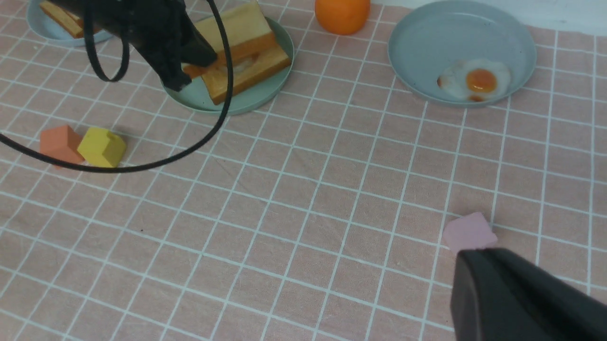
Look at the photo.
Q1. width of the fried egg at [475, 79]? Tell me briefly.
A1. Around 8.9cm, I'd say.

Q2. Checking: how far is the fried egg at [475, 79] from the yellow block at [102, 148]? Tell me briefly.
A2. approx 46.2cm

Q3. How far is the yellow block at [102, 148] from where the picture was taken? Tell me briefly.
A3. About 51.1cm from the camera.

